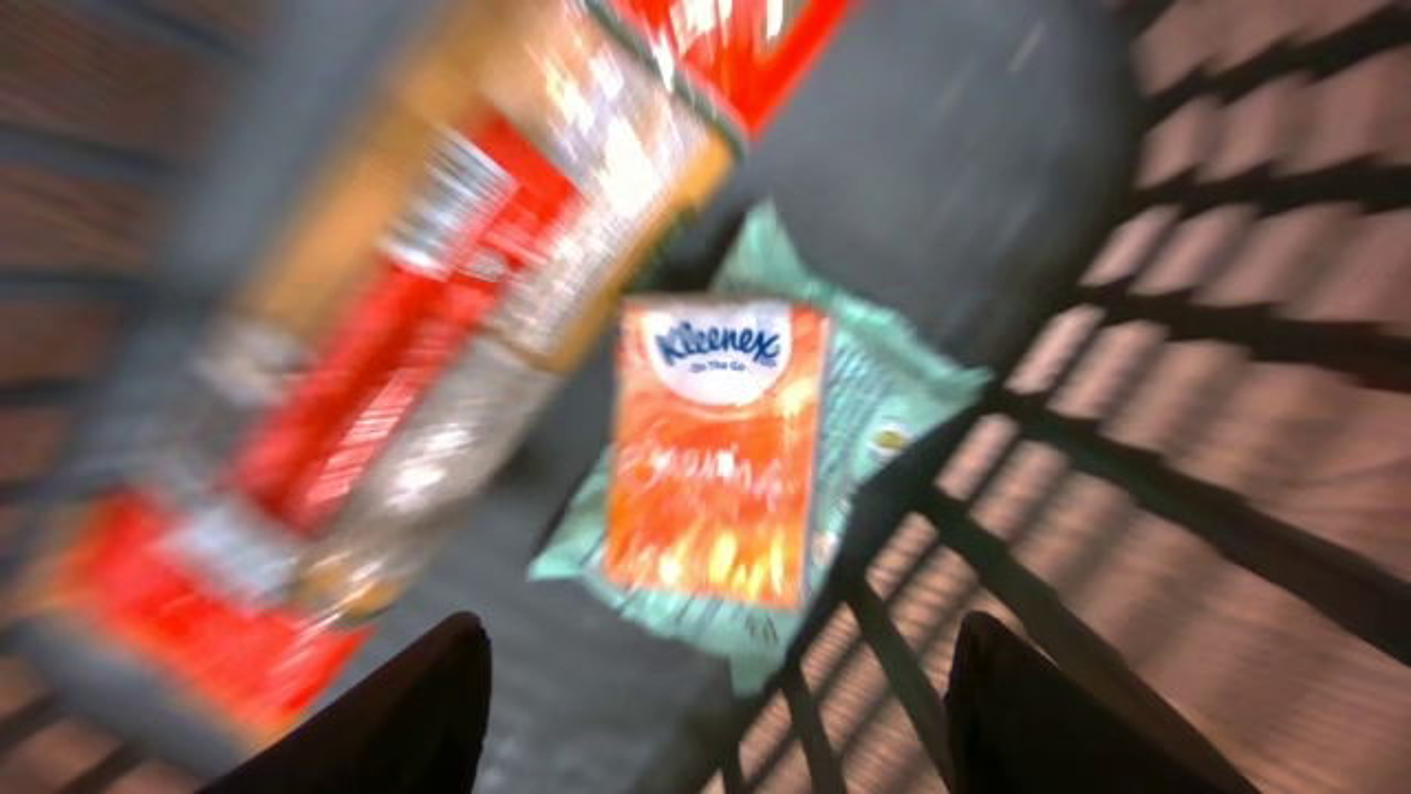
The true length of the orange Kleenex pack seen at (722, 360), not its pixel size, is 7.7 centimeters.
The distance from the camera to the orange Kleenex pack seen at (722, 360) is 17.8 centimeters.
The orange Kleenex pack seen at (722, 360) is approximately 5.1 centimeters in width.
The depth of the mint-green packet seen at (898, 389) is 20.7 centimeters.
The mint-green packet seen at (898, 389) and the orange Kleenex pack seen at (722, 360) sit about 5.9 centimeters from each other.
